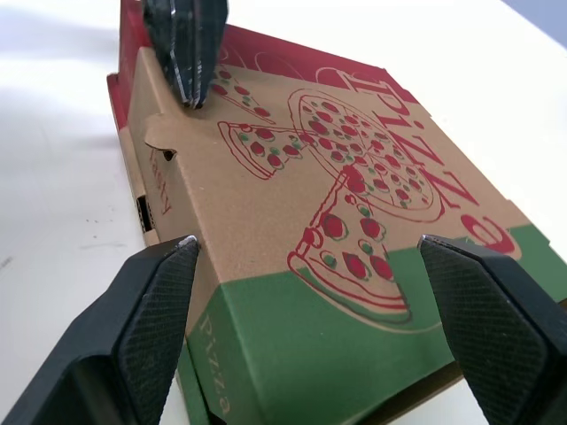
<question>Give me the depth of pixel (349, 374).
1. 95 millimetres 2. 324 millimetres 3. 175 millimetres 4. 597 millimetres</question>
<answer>1</answer>
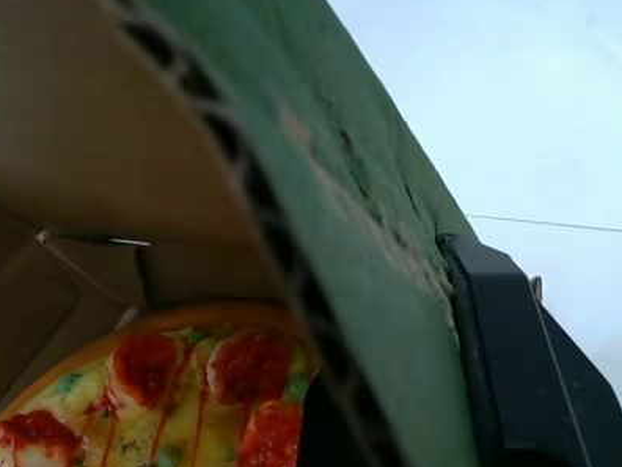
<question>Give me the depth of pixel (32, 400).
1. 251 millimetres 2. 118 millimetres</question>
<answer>1</answer>
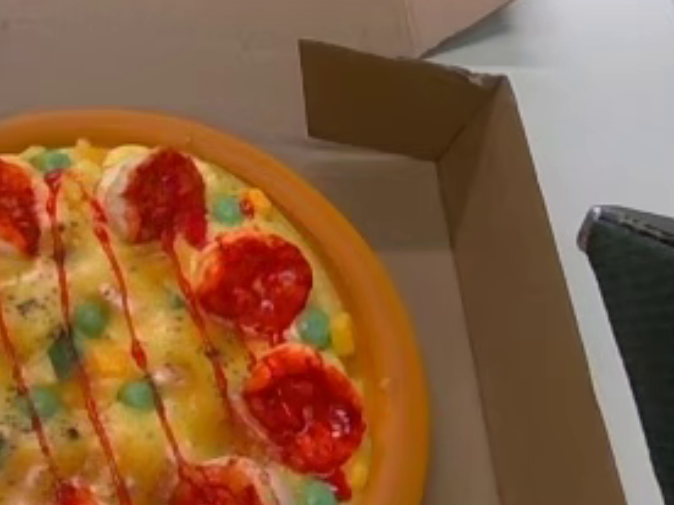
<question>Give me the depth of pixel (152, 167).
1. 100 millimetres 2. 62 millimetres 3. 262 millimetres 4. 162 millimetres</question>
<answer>3</answer>
